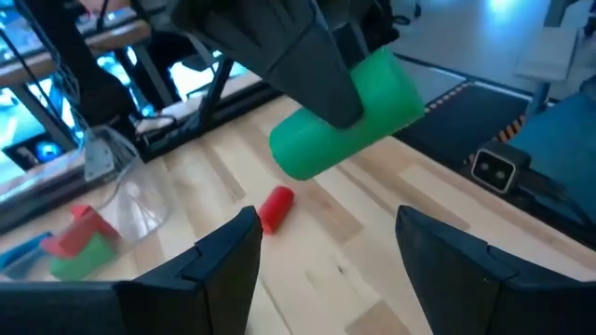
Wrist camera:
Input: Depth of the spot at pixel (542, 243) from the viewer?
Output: Roughly 294 mm from the viewpoint.
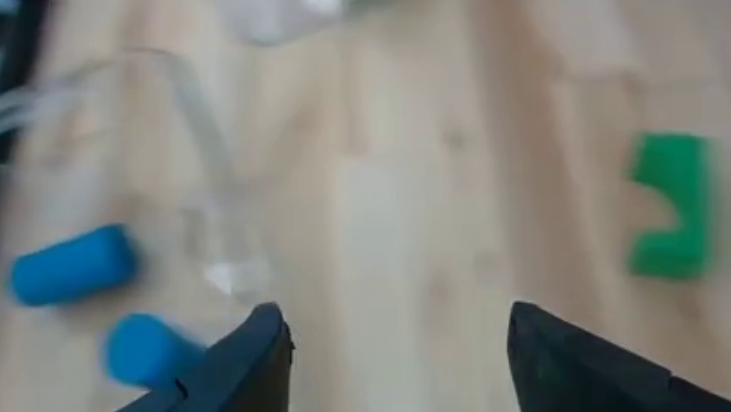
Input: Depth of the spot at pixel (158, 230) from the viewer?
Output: Roughly 332 mm from the viewpoint.
